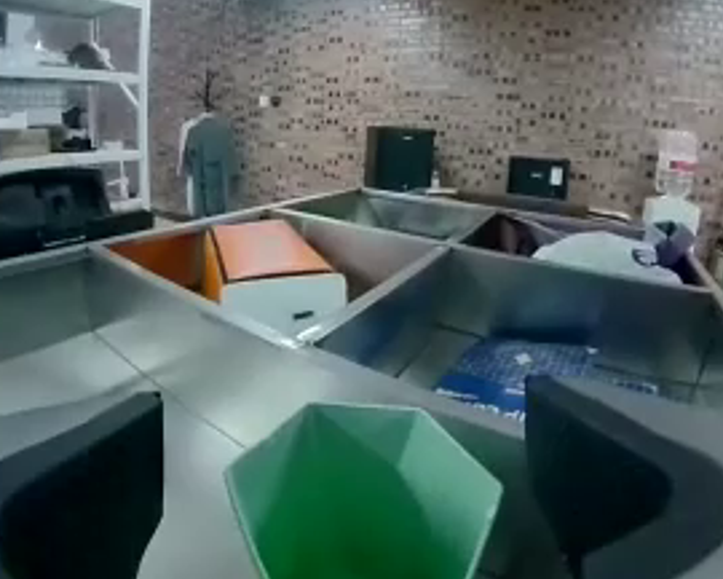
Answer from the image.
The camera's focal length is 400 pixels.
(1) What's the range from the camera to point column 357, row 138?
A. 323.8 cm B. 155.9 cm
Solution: A. 323.8 cm
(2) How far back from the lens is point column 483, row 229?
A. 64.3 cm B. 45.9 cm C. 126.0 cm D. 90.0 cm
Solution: B. 45.9 cm
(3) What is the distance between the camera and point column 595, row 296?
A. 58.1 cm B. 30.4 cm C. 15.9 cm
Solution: B. 30.4 cm
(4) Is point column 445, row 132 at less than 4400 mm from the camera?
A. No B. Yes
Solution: B. Yes
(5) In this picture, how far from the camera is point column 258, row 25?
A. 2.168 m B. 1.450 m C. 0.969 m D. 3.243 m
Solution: D. 3.243 m
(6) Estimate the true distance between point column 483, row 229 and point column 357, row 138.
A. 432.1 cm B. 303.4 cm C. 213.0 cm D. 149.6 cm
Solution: B. 303.4 cm
